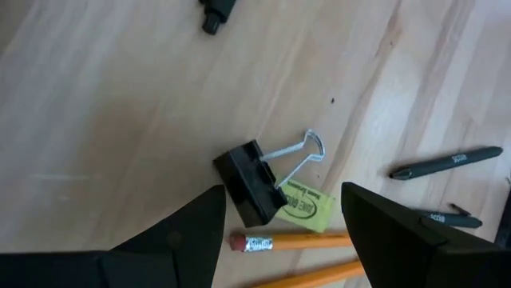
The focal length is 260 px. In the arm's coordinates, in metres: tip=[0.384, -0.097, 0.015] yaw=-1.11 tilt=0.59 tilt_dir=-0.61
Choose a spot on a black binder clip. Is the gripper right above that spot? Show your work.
Black binder clip: pixel (251, 183)
Going straight down, the gripper lands at: (281, 191)
Gap right in the picture ≈ -0.015 m
Gap up in the picture ≈ 0.006 m
Picture right, in the arm's axes = (cos(yaw), sin(yaw)) = (cos(-1.11), sin(-1.11)) = (0.445, -0.896)
Picture up, in the arm's axes = (-sin(yaw), cos(yaw)) = (0.896, 0.445)
Move = gap right × picture right + gap up × picture up = -0.015 × (0.445, -0.896) + 0.006 × (0.896, 0.445) = (-0.001, 0.016) m
Target = tip + move = (0.384, -0.097) + (-0.001, 0.016) = (0.383, -0.081) m
Length of the move = √((-0.001)² + 0.016²) = 0.016 m
Lined up (within 0.02 m)? 0.016 < 0.02, so yes
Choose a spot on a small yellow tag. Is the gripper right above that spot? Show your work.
Small yellow tag: pixel (303, 207)
Going straight down, the gripper lands at: (281, 191)
Gap right in the picture ≈ 0.020 m
Gap up in the picture ≈ -0.012 m
Picture right, in the arm's axes = (cos(yaw), sin(yaw)) = (cos(-1.11), sin(-1.11)) = (0.445, -0.896)
Picture up, in the arm's axes = (-sin(yaw), cos(yaw)) = (0.896, 0.445)
Move = gap right × picture right + gap up × picture up = 0.020 × (0.445, -0.896) + (-0.012) × (0.896, 0.445) = (-0.002, -0.023) m
Target = tip + move = (0.384, -0.097) + (-0.002, -0.023) = (0.382, -0.120) m
Length of the move = √((-0.002)² + (-0.023)²) = 0.023 m
Lined up (within 0.02 m)? 0.023 ≥ 0.02, so no
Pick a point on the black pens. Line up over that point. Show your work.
Black pens: pixel (447, 162)
Going straight down, the gripper lands at: (281, 191)
Gap right in the picture ≈ 0.142 m
Gap up in the picture ≈ 0.002 m
Picture right, in the arm's axes = (cos(yaw), sin(yaw)) = (cos(-1.11), sin(-1.11)) = (0.445, -0.896)
Picture up, in the arm's axes = (-sin(yaw), cos(yaw)) = (0.896, 0.445)
Move = gap right × picture right + gap up × picture up = 0.142 × (0.445, -0.896) + 0.002 × (0.896, 0.445) = (0.065, -0.126) m
Target = tip + move = (0.384, -0.097) + (0.065, -0.126) = (0.449, -0.223) m
Length of the move = √(0.065² + (-0.126)²) = 0.142 m
Lined up before moving (within 0.02 m)? 0.142 ≥ 0.02, so no
